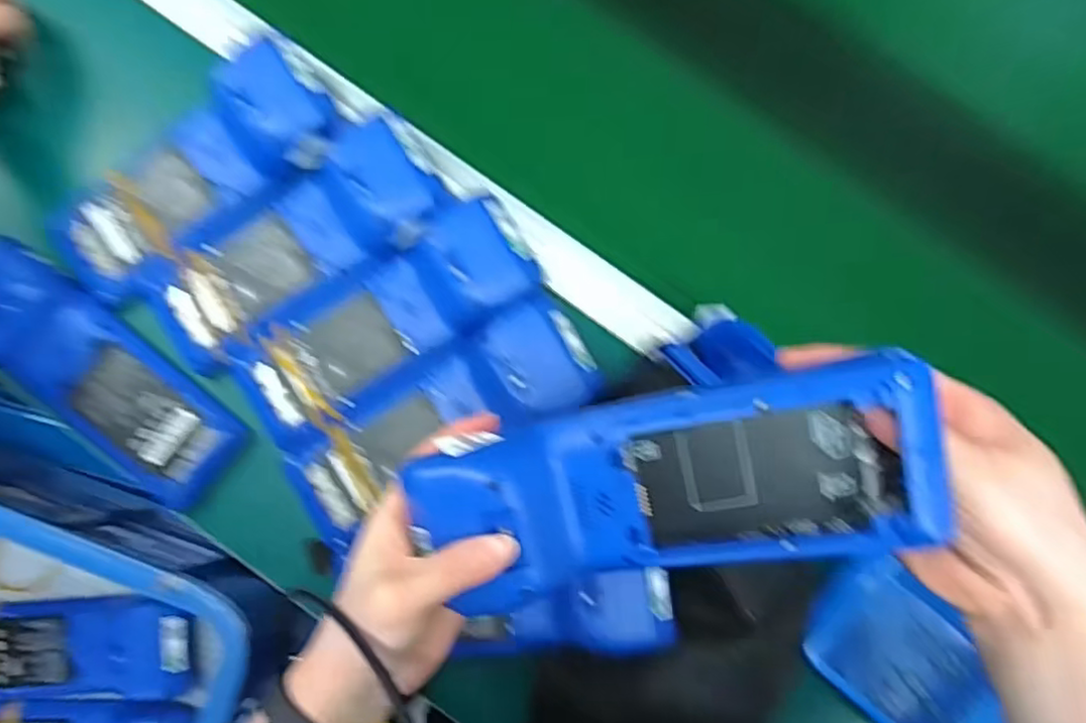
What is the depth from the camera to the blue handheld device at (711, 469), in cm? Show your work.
Edges: (414, 528), (941, 441)
Actual size parallel to the image plane ≈ 23.5 cm
Apparent size = √((941 - 414)² + (528 - 441)²) = 534 px
Focal length ≈ 680 px
Distance from the camera = focal length · actual size / apparent size = 680 · 23.5 / 534 = 29.9 cm
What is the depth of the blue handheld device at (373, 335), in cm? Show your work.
Edges: (254, 401), (515, 231)
Actual size parallel to the image plane ≈ 21.8 cm
Apparent size = √((515 - 254)² + (401 - 231)²) = 311 px
Distance from the camera = focal length · actual size / apparent size = 680 · 21.8 / 311 = 47.7 cm
